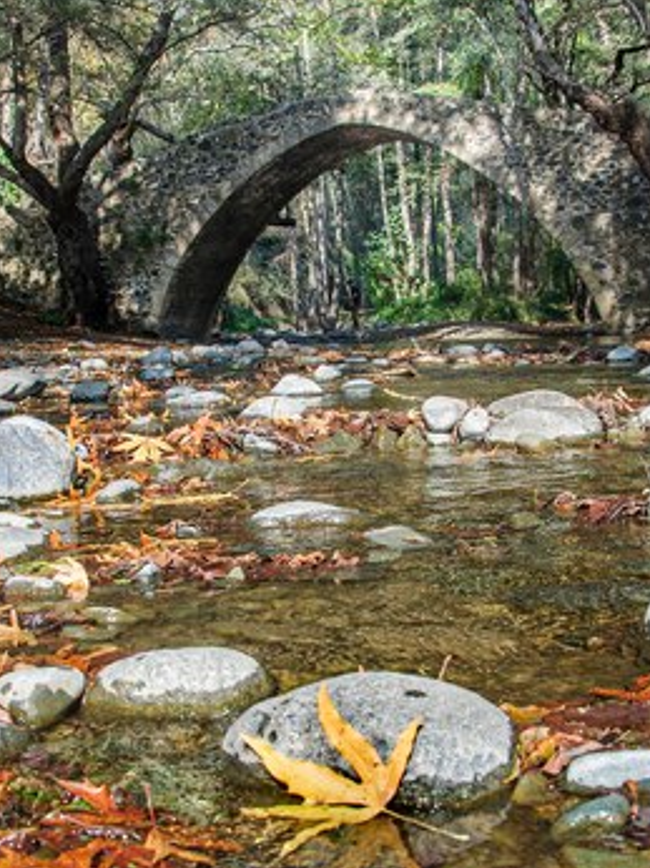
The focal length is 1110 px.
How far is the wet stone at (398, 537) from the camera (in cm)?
353.9
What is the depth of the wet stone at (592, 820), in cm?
169.4
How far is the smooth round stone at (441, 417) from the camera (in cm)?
595.9
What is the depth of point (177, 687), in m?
2.225
